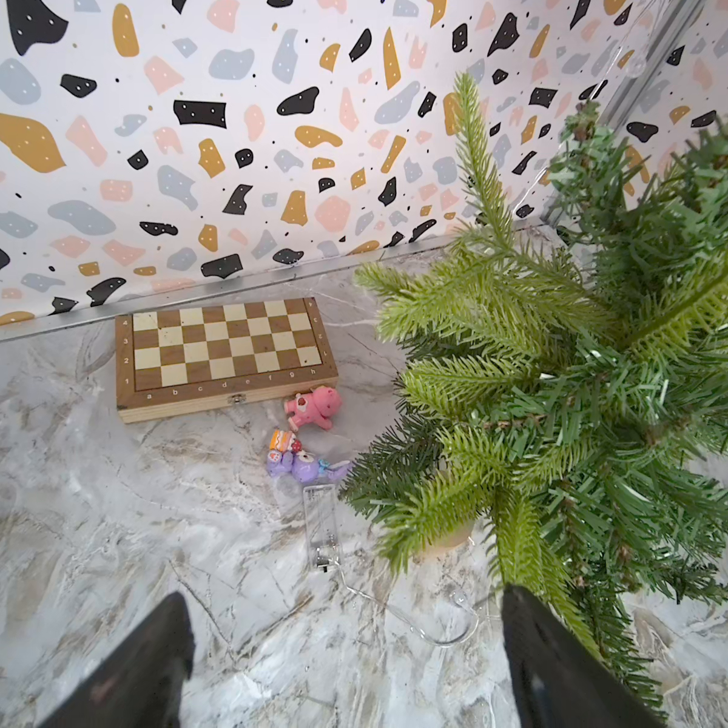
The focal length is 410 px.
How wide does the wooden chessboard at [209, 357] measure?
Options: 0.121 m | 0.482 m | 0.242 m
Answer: 0.121 m
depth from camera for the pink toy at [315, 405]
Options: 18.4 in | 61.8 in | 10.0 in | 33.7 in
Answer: 18.4 in
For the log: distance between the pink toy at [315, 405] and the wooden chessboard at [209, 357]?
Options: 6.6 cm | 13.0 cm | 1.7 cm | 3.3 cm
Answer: 13.0 cm
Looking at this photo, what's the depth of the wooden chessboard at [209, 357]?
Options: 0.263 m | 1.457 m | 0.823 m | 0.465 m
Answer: 0.465 m
